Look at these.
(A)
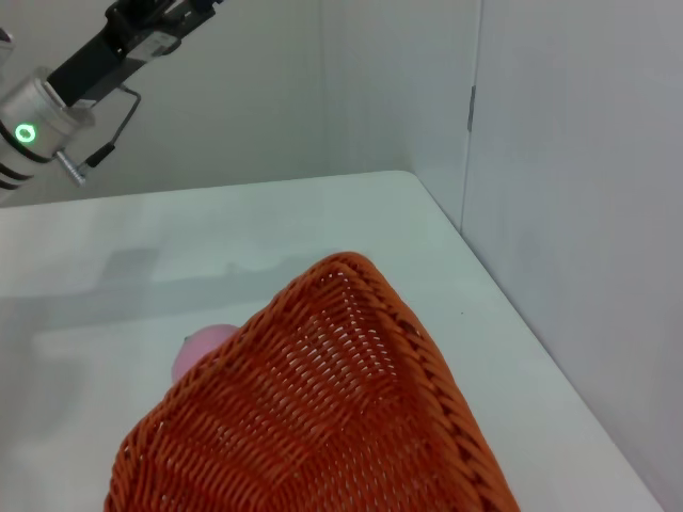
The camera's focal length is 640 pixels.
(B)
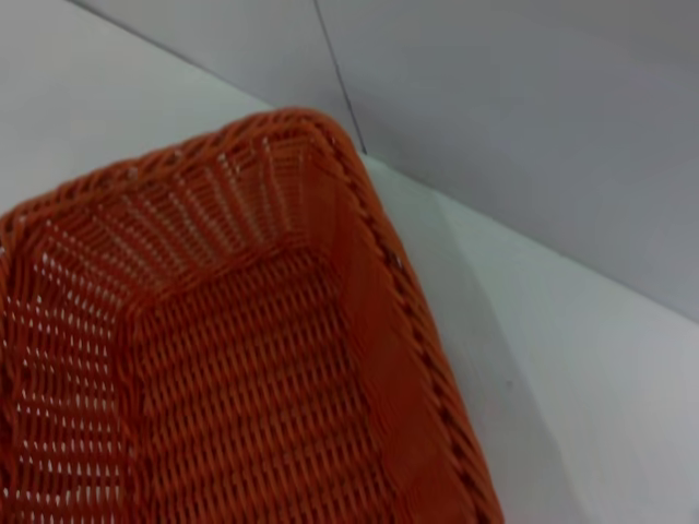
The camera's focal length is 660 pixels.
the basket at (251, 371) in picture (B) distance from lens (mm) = 411
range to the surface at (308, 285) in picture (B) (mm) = 433
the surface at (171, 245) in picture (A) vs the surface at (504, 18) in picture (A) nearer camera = surface at (504, 18) in picture (A)
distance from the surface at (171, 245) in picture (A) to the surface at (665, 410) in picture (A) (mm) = 559
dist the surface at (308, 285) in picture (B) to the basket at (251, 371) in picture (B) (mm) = 66
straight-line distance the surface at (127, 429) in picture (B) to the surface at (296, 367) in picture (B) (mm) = 108
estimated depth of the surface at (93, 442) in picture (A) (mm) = 519
